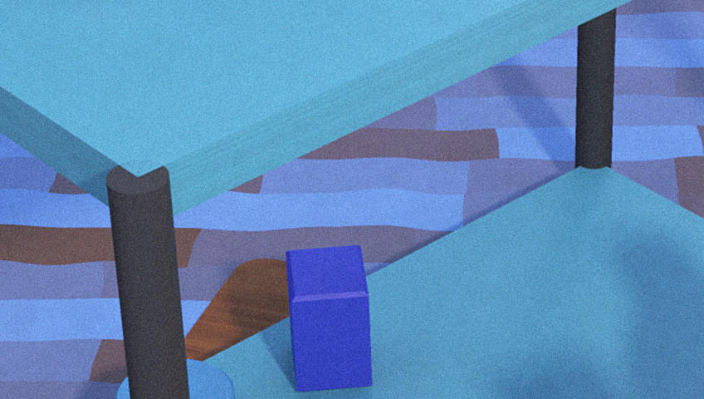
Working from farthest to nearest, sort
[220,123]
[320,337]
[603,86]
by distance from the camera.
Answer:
[603,86] > [320,337] > [220,123]

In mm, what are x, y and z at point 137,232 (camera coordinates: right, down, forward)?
(-53, 8, 573)

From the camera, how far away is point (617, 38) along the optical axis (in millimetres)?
1109

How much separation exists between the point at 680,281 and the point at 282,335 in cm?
15.9

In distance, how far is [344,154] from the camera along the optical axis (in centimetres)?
102.9

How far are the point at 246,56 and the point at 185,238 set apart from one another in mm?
361

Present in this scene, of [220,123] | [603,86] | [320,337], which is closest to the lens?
[220,123]

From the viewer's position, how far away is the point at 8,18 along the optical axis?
2.117ft

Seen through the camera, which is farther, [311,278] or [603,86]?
[603,86]

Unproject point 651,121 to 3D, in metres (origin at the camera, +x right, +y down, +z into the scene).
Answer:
(0.135, -0.035, 1.044)

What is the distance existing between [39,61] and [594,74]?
380 millimetres

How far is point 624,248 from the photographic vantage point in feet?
3.053

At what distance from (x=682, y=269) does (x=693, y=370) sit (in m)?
0.066

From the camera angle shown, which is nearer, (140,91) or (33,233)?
(140,91)

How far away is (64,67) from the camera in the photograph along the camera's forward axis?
621 mm

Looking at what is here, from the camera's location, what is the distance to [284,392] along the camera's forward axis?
85.8cm

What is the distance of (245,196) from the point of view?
1.003m

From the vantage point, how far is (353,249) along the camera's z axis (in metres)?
0.859

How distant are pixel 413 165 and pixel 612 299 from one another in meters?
0.150

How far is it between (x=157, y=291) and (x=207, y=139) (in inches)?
1.60

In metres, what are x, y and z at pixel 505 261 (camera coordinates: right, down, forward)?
(0.061, 0.025, 0.925)

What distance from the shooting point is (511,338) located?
0.882 metres
